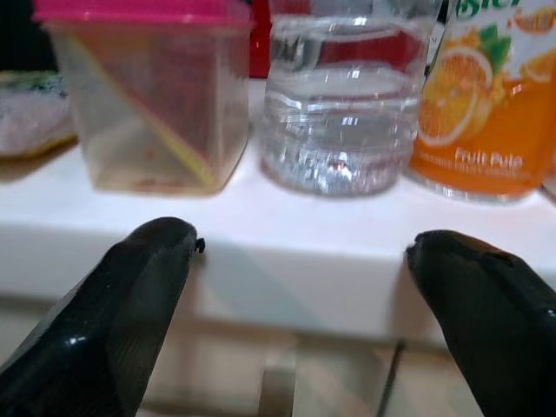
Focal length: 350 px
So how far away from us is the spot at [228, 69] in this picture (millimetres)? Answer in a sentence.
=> Relative to the camera, the spot at [228, 69] sits at a depth of 128 mm.
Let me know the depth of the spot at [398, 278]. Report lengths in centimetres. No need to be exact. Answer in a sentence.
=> The camera sees the spot at [398, 278] at a depth of 11 cm.
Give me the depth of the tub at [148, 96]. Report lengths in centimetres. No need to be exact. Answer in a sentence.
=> Relative to the camera, the tub at [148, 96] sits at a depth of 12 cm.
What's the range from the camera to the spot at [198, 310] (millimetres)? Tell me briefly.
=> The spot at [198, 310] sits 125 mm from the camera.
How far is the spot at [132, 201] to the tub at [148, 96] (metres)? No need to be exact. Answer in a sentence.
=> The vector from the spot at [132, 201] to the tub at [148, 96] has a length of 0.04 m.
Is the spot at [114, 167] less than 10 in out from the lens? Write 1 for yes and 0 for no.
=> 1
